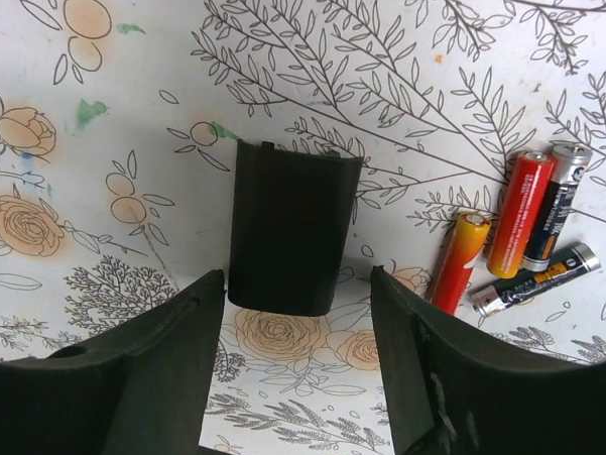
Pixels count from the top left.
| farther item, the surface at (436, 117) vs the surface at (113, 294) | the surface at (113, 294) |
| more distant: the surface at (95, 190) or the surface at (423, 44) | the surface at (95, 190) |
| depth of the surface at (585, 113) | 11.5cm |
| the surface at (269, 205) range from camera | 12.9cm |
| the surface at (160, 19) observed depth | 10.6cm |
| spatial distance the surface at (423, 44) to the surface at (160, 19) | 7.2cm |
